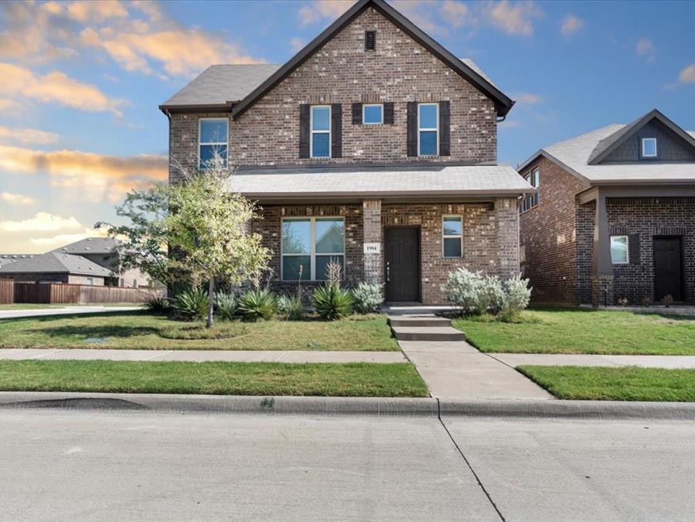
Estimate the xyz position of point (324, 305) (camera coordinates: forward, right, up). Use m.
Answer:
(13.04, -0.58, -1.10)

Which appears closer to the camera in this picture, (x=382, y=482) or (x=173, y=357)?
(x=382, y=482)

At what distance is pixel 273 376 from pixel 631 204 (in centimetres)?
1625

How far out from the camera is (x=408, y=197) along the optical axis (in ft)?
48.0

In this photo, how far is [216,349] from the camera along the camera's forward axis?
378 inches

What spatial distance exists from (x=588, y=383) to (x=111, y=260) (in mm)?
12068

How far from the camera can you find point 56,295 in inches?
1438

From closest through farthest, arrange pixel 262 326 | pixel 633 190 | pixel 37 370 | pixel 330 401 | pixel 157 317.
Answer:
1. pixel 330 401
2. pixel 37 370
3. pixel 262 326
4. pixel 157 317
5. pixel 633 190

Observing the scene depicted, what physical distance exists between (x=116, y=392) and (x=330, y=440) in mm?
2997

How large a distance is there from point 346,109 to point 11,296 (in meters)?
30.1

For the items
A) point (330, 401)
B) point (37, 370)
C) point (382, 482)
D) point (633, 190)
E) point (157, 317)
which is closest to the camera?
point (382, 482)

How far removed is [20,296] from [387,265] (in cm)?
3066

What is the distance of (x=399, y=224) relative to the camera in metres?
16.4

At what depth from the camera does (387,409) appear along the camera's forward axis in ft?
19.4

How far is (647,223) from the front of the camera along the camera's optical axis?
18.4m

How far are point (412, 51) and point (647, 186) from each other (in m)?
8.59

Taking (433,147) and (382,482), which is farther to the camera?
(433,147)

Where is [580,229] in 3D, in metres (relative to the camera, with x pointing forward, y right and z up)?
(18.51, 8.15, 1.11)

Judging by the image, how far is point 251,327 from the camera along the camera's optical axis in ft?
38.8

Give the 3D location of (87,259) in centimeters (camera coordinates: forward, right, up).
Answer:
(5739, -2893, 13)

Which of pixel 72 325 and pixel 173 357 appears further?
pixel 72 325

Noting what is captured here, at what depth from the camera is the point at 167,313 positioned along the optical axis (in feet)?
48.9

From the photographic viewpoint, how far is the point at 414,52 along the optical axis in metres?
16.8
